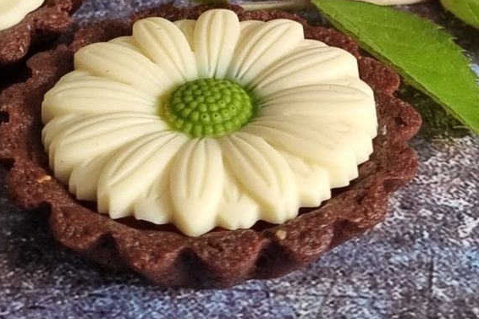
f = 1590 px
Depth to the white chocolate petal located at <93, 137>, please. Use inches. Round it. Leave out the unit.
11
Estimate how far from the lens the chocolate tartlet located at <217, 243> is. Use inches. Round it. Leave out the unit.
11
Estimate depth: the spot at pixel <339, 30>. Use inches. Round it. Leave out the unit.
13
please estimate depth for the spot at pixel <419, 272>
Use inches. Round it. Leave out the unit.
12
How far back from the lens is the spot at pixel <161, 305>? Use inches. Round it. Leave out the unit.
11
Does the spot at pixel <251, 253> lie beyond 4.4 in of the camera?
yes
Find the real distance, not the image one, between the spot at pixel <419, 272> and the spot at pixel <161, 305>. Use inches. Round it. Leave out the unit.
2
